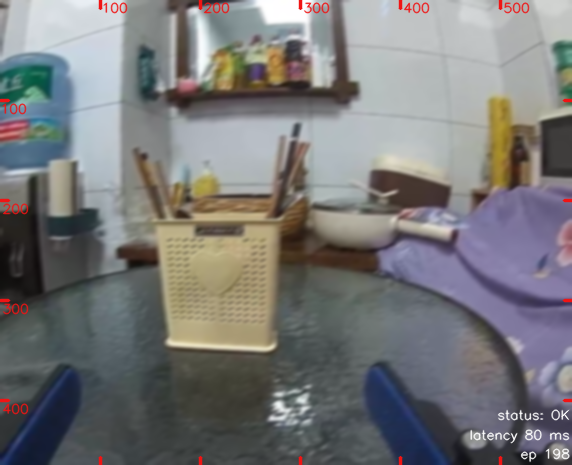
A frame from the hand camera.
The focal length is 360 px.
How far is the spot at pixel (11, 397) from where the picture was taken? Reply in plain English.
Approximately 24.5 centimetres.
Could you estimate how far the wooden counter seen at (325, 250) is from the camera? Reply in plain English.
About 102.9 centimetres.
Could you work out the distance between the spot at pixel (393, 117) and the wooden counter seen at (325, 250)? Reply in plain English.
Straight line: 70.6 centimetres.
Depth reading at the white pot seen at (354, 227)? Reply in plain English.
98.5 centimetres or so.
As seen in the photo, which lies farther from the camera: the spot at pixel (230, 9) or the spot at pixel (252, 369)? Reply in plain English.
The spot at pixel (230, 9), I'd say.
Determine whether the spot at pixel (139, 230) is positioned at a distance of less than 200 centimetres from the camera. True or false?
true
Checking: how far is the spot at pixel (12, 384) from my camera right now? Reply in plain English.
It's roughly 26.7 centimetres from the lens.
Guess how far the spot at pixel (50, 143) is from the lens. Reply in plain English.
Depth: 93.0 centimetres.
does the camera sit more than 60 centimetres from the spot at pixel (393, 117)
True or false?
true
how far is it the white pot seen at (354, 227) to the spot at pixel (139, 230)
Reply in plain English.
Around 67.1 centimetres.
